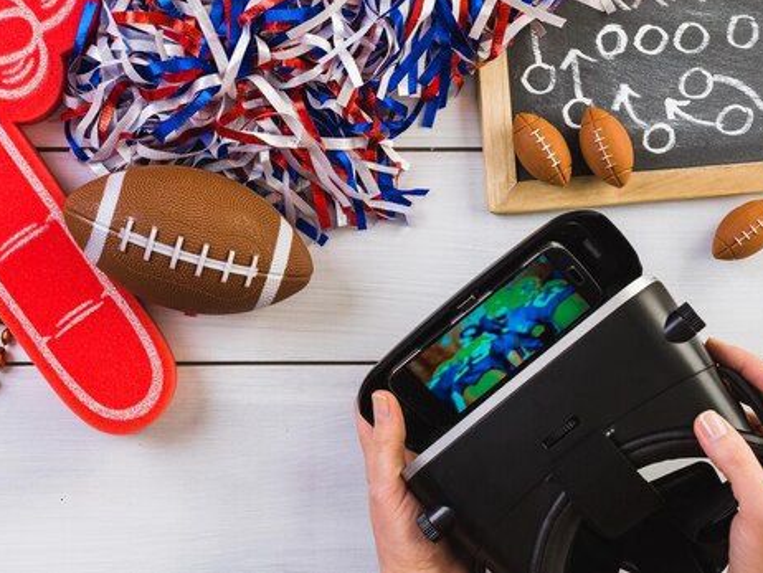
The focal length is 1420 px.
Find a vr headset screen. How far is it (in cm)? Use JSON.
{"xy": [501, 334], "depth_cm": 90.9}
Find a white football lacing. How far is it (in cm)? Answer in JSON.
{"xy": [185, 256], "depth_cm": 90.3}
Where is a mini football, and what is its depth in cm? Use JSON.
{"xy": [187, 238], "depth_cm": 90.3}
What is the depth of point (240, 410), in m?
1.01
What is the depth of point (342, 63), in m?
0.95
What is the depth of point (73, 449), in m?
1.00
